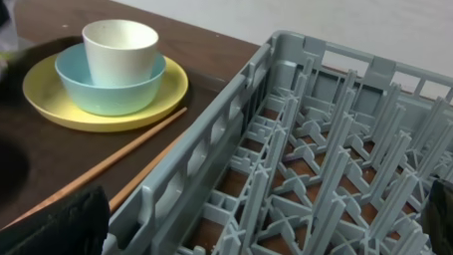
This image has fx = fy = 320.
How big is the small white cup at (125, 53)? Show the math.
Real span ≈ 6.9 cm
Edges: (87, 53), (156, 53)
Apparent span = 156 − 87 = 69 px
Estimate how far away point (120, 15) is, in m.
0.633
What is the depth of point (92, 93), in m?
0.336
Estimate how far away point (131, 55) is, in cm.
33.3
